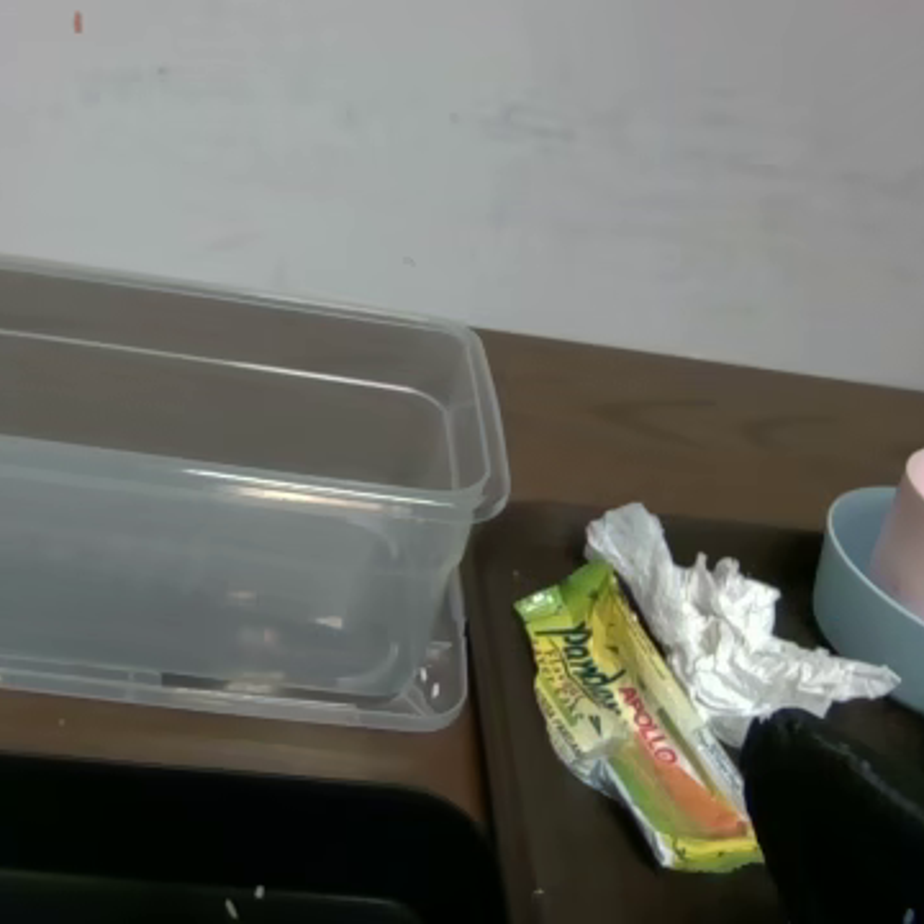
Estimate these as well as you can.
Prompt: Would tapping the white tissue from the right move it closer to the middle of the image? Return JSON.
Response: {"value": "yes"}

Prompt: With col = int(2 * x / width), which index would the snack wrapper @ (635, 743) get, column 0 or column 1? Return JSON.
Response: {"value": "column 1"}

Prompt: Would cropping away the left half of this picture keep the snack wrapper in view? Return JSON.
Response: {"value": "yes"}

